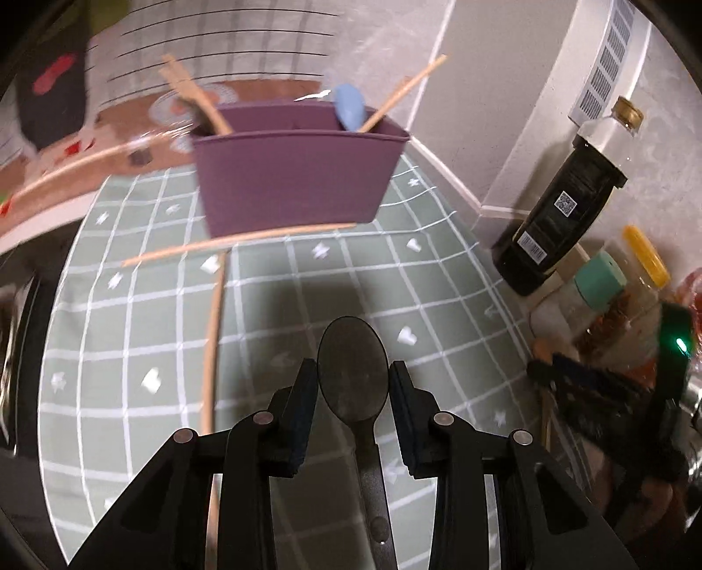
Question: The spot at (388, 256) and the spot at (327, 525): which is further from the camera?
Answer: The spot at (388, 256)

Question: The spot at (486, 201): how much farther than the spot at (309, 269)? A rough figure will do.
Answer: Around 0.04 meters

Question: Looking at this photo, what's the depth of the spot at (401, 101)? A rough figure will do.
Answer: Around 0.32 meters

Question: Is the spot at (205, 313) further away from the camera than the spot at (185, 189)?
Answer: Nope

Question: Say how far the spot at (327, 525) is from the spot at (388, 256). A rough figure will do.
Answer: Around 0.23 meters

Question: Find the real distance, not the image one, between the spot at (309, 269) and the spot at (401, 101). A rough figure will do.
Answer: Around 0.30 meters

